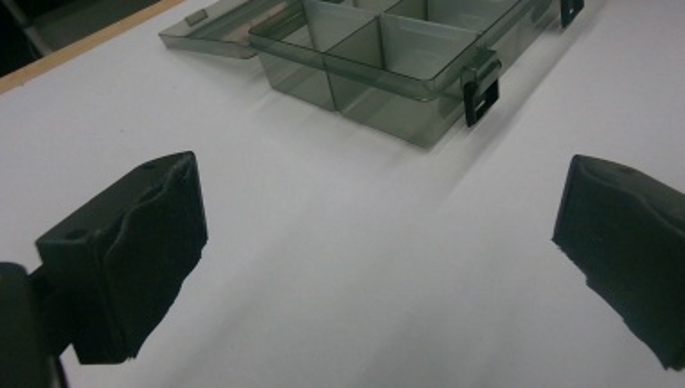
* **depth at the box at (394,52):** 23 cm
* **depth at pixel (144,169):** 9 cm
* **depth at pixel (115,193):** 8 cm
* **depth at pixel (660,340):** 7 cm
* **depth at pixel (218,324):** 16 cm
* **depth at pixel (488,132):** 20 cm
